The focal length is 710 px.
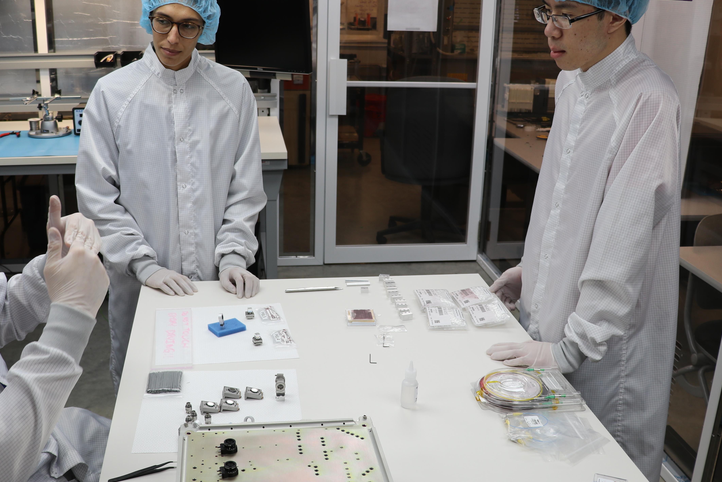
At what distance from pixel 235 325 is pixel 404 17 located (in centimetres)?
283

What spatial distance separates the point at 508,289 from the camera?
211 cm

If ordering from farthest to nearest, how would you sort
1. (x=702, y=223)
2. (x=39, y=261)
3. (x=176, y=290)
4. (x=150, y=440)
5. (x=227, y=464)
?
(x=702, y=223), (x=176, y=290), (x=39, y=261), (x=150, y=440), (x=227, y=464)

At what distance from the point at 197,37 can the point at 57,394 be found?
1.37 m

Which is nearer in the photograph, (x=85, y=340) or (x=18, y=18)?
(x=85, y=340)

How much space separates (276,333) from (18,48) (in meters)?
3.13

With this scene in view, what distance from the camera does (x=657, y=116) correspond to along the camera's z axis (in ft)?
5.16

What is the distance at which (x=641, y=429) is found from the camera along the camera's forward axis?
177 centimetres

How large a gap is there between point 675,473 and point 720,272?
76 centimetres

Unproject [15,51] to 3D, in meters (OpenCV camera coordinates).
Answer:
(-1.98, -1.09, 3.98)

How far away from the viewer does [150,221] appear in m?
2.18

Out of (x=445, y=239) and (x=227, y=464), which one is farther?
(x=445, y=239)

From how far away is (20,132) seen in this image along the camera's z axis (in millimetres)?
3690

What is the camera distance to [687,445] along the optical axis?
2591 mm

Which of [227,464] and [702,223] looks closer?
[227,464]

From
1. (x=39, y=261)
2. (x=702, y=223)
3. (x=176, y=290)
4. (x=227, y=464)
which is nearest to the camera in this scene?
(x=227, y=464)

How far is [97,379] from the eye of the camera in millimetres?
3109

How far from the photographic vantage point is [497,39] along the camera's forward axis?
417 centimetres

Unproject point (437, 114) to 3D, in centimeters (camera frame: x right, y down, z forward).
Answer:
(46, -76, 431)

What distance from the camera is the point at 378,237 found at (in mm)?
4498

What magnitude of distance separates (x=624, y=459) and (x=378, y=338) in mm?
631

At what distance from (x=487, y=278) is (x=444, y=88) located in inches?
46.2

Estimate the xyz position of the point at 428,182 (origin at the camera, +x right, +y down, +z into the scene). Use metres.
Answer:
(0.42, -0.36, 4.44)
